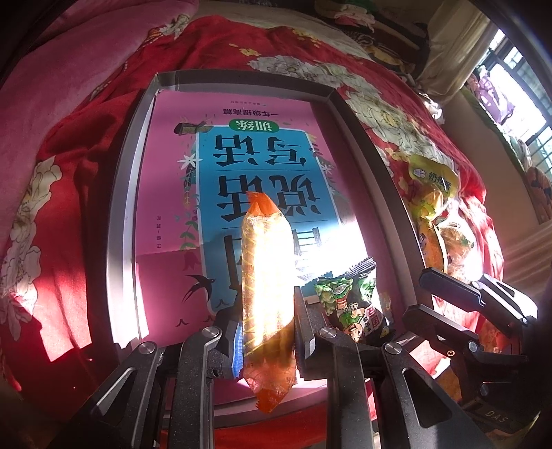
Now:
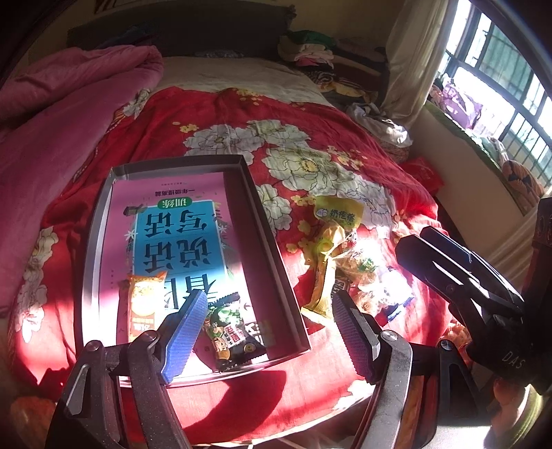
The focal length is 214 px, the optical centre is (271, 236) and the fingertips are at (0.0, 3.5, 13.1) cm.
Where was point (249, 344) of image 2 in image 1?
[385, 328]
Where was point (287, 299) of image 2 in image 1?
[411, 268]
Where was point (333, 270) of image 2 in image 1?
[442, 239]
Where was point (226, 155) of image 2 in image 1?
[313, 83]
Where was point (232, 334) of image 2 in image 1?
[373, 316]
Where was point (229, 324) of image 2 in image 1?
[371, 304]
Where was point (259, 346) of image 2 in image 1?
[391, 329]
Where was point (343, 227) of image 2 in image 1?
[442, 193]
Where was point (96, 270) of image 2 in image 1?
[128, 216]
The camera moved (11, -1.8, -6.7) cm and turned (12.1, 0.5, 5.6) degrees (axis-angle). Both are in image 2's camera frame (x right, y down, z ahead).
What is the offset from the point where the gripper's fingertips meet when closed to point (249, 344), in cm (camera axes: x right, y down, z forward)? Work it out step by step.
Match in image 1: (385, 328)
Lens distortion: too large to triangulate
Estimated depth ≈ 18.1 cm
Right of the camera ≈ -2.1 cm
Down from the camera ≈ 10.1 cm
Offset = (right, down, depth) − fingertips = (-2.1, 10.1, 18.1) − (0.0, 3.5, 13.1) = (-2.1, 6.6, 5.0) cm
Would the fingertips close on that exact spot? no
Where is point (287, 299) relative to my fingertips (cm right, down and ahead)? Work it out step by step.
Match in image 1: (411, 268)
Lens distortion: too large to triangulate
Estimated depth ≈ 21.9 cm
Right of the camera ≈ 1.7 cm
Down from the camera ≈ 6.6 cm
Offset = (right, down, depth) − fingertips = (1.7, 6.6, 21.9) − (0.0, 3.5, 13.1) = (1.7, 3.1, 8.8) cm
Would the fingertips close on that exact spot? no
